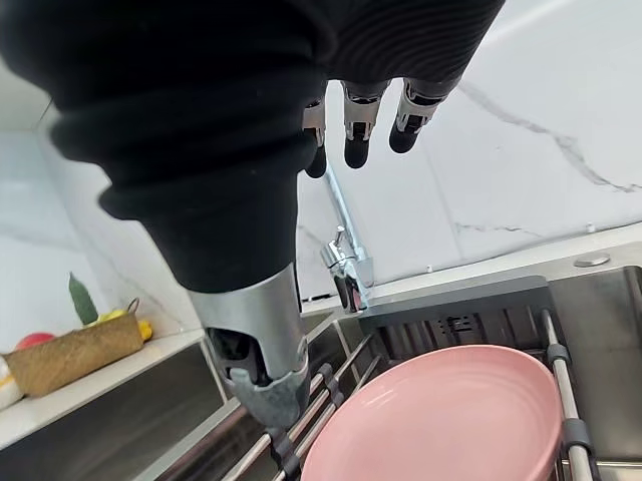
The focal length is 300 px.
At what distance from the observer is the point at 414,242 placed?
0.495 meters

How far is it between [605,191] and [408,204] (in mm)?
237

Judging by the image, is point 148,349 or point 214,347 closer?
point 214,347

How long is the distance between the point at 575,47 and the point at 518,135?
0.112 metres

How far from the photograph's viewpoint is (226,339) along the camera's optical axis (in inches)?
2.59

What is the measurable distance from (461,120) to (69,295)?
112.6 centimetres

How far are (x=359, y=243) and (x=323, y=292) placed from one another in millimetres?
129

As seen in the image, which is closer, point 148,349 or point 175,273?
point 175,273

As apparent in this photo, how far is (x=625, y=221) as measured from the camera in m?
0.359

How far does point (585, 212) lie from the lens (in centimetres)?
37.8

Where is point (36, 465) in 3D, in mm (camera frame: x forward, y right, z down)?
(429, -404, 312)

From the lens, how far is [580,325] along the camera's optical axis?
10.80 inches

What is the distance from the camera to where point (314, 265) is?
60.1 cm

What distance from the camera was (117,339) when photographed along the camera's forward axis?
822mm

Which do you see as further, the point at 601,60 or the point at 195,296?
the point at 601,60

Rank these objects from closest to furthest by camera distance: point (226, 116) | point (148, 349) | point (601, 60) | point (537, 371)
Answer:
1. point (226, 116)
2. point (537, 371)
3. point (601, 60)
4. point (148, 349)

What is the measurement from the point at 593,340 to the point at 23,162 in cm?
137.1

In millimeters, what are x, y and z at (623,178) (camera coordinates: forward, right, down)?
(354, 369, -87)

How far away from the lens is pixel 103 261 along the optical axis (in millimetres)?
983

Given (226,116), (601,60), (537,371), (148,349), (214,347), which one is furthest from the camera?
(148,349)

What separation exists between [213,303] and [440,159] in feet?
1.544

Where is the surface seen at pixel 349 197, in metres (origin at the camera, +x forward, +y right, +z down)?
(0.542, 0.065, -0.097)

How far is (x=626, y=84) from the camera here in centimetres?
34.0
